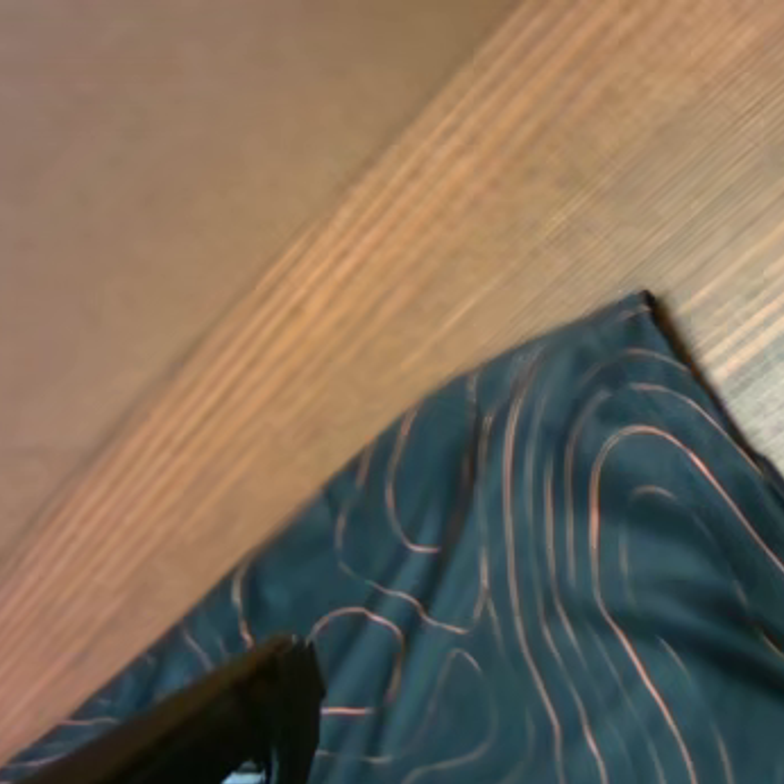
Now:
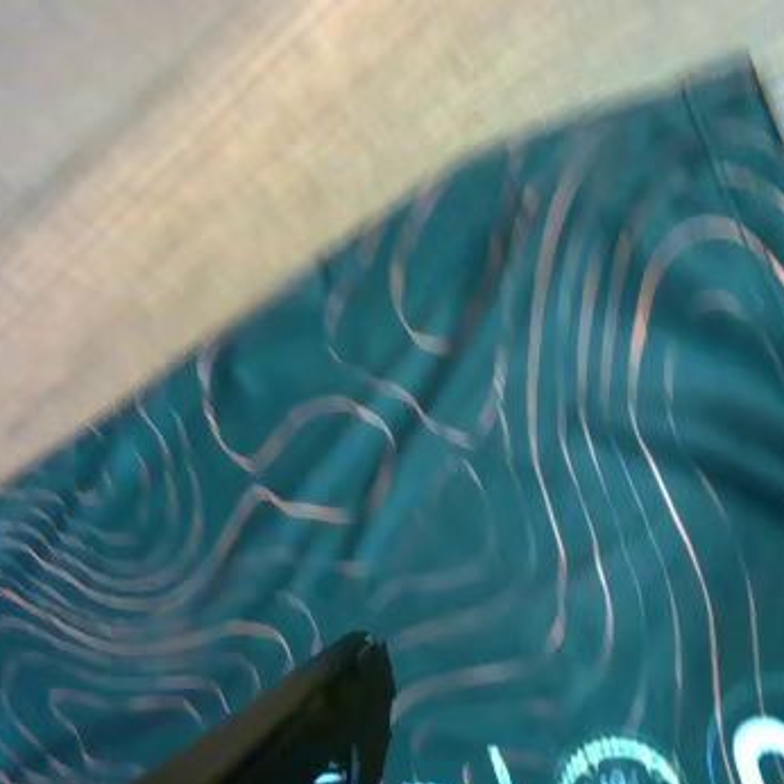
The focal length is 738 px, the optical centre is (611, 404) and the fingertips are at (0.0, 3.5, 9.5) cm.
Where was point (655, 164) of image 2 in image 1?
[582, 378]
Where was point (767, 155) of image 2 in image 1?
[671, 365]
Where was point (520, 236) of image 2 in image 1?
[483, 450]
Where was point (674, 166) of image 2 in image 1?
[596, 379]
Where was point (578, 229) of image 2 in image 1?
[530, 440]
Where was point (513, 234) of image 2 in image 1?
[478, 449]
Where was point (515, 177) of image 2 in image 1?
[473, 399]
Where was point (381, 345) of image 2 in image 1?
[382, 556]
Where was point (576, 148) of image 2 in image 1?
[518, 369]
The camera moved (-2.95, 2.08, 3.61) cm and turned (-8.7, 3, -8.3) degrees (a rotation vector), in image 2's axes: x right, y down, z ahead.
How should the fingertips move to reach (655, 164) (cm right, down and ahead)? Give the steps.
Match in image 1: (582, 378)
Lens distortion: small
Corrected for the turn = (582, 378) rotated by (8.7, -3, 8.3) degrees = (555, 258)
Parallax in x = 555 - 655 = -100 px
Pixels from centre = 555 - 611 = -56 px
Depth = (focal length * move right - pixels from centre * move ahead) / parallax = (738 * (-2.95) - (-56) * 3.61) / (-100) = (-2177.1 - (-202.16)) / (-100) = -1974.94 / (-100) = 19.7 cm
Right of the camera = (x - centre x) * depth / focal length = (655 - 611) * 19.7 / 738 = 1.2 cm
Down from the camera = (y - centre y) * depth / focal length = (164 - 404) * 19.7 / 738 = -6.4 cm
From the fingertips = (right, down, depth) - fingertips = (1.2, -6.4, 19.7) - (0.0, 3.5, 9.5) = (1.2, -9.9, 10.2) cm
Between the fingers? no
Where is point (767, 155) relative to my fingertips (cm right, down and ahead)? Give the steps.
Match in image 1: (671, 365)
Lens distortion: small
Corrected for the turn = (671, 365) rotated by (8.7, -3, 8.3) degrees = (646, 258)
Parallax in x = 646 - 767 = -121 px
Pixels from centre = 646 - 611 = 35 px
Depth = (focal length * move right - pixels from centre * move ahead) / parallax = (738 * (-2.95) - 35 * 3.61) / (-121) = (-2177.1 - 126.35) / (-121) = -2303.45 / (-121) = 19.0 cm
Right of the camera = (x - centre x) * depth / focal length = (767 - 611) * 19.0 / 738 = 4.0 cm
Down from the camera = (y - centre y) * depth / focal length = (155 - 404) * 19.0 / 738 = -6.4 cm
From the fingertips = (right, down, depth) - fingertips = (4.0, -6.4, 19.0) - (0.0, 3.5, 9.5) = (4.0, -9.9, 9.5) cm
Between the fingers? no
